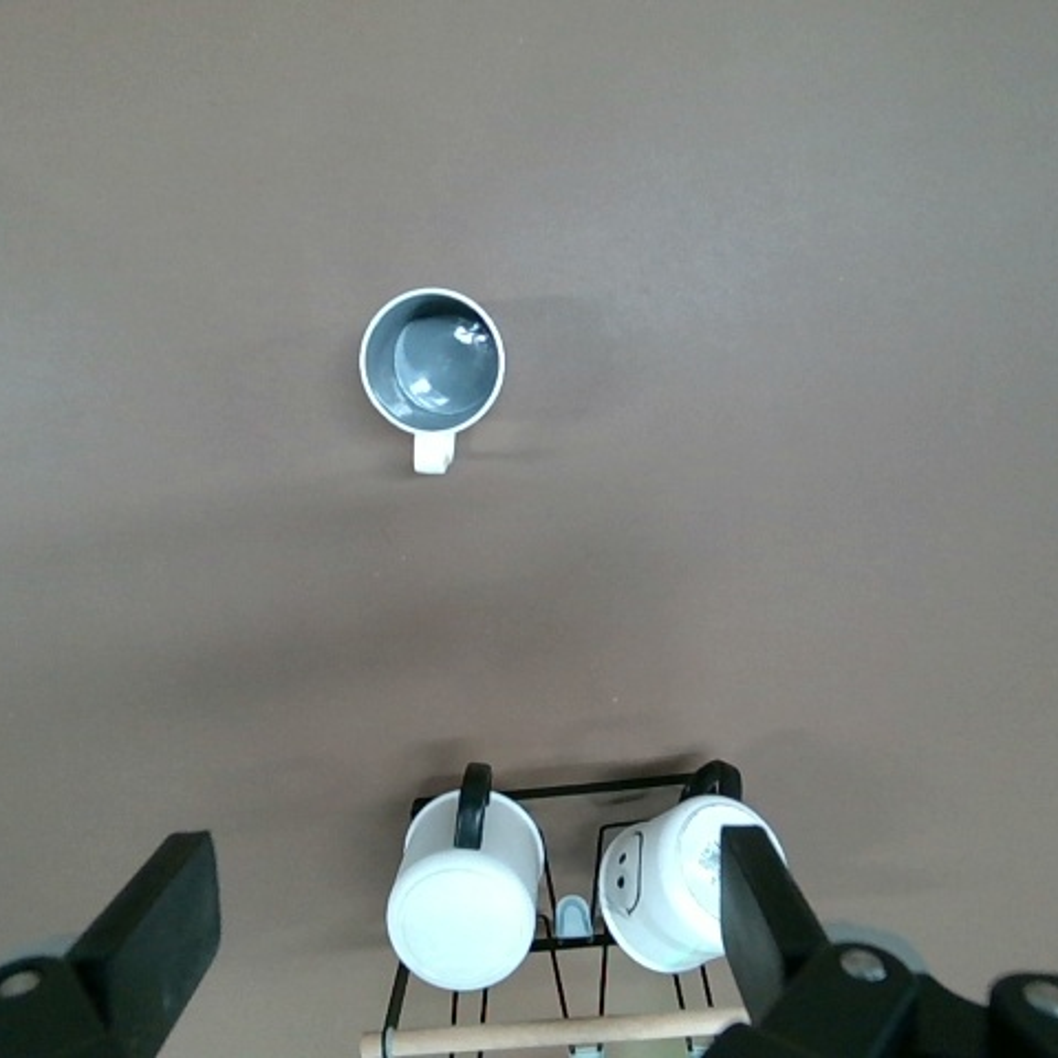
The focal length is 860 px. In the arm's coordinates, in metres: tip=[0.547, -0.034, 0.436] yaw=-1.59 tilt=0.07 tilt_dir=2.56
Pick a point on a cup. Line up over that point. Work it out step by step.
Cup: at (472, 847)
Where the gripper would land: (527, 508)
Offset right in the image ≈ -0.030 m
Offset up in the image ≈ -0.185 m
Image right, in the arm's axes = (cos(yaw), sin(yaw)) = (cos(-1.59), sin(-1.59)) = (-0.019, -1.000)
Image up, in the arm's axes = (-sin(yaw), cos(yaw)) = (1.000, -0.019)
Move = offset right × image right + offset up × image up = -0.030 × (-0.019, -1.000) + (-0.185) × (1.000, -0.019) = (-0.184, 0.034) m
New position = tip + move = (0.547, -0.034) + (-0.184, 0.034) = (0.363, 0.000) m
Distance to move = √((-0.184)² + 0.034²) = 0.187 m
Lined up to begin with (within 0.02 m)? 0.187 ≥ 0.02, so no
